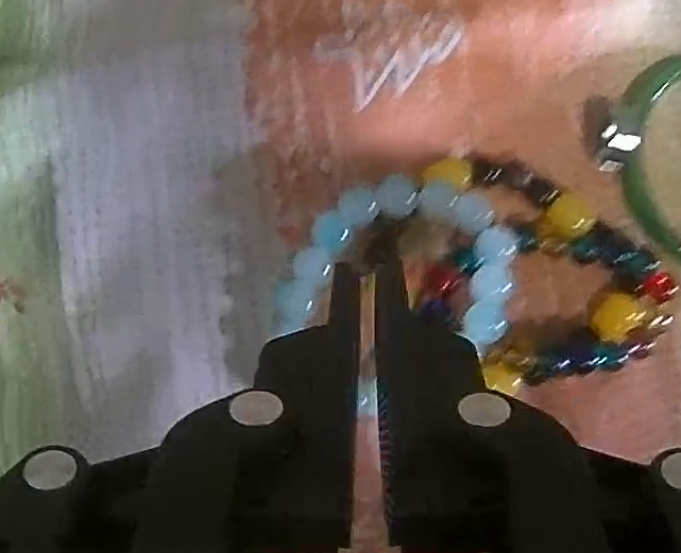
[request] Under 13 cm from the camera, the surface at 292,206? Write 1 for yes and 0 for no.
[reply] 0
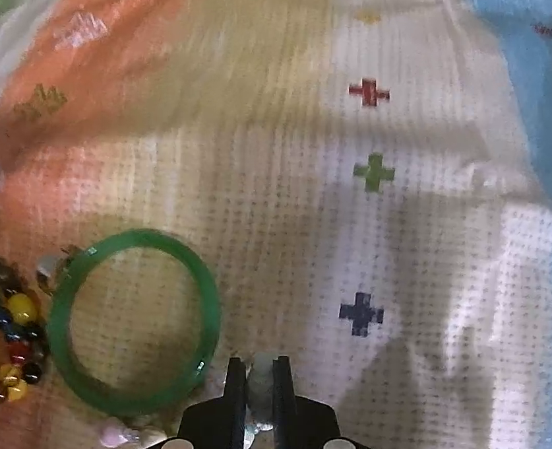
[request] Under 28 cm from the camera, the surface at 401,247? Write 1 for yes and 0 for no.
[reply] 1
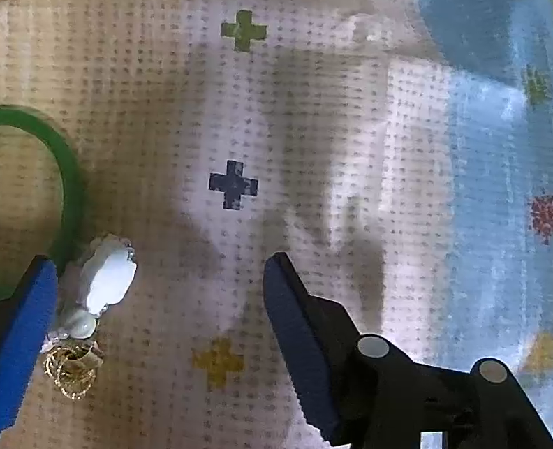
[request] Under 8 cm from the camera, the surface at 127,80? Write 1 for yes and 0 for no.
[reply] 0
